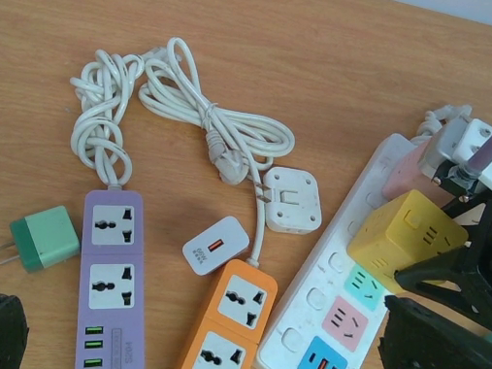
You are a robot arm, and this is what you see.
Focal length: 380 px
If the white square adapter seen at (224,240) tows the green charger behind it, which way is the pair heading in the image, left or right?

right

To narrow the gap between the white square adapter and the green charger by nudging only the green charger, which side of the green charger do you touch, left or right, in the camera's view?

left

